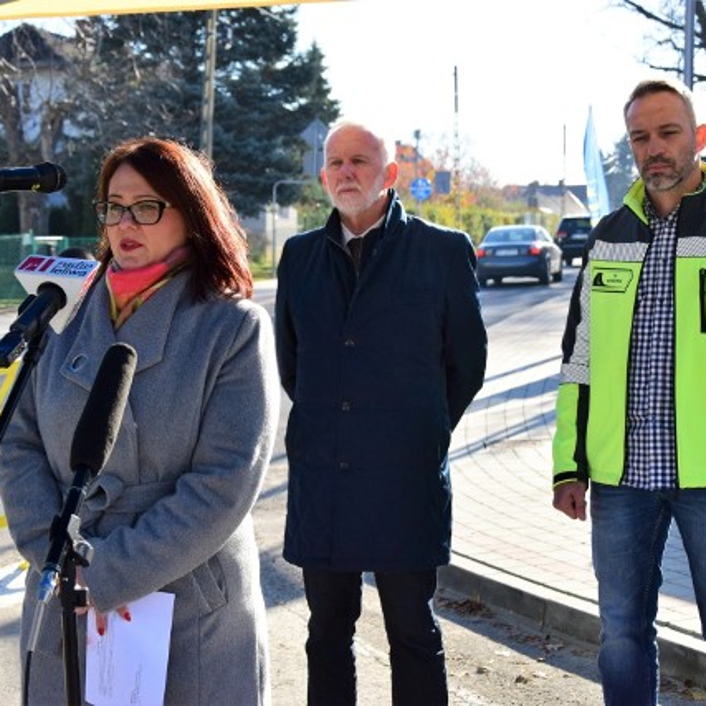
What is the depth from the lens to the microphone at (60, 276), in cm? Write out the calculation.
Edges: (95, 260), (54, 331)
True size parallel to the image plane ≈ 16.3 cm
Apparent size = sqrt((95 - 54)^2 + (331 - 260)^2) = 82 px
Focal length ≈ 1280 px
Distance = focal length * true size / apparent size = 1280 * 16.3 / 82 = 254.4 cm
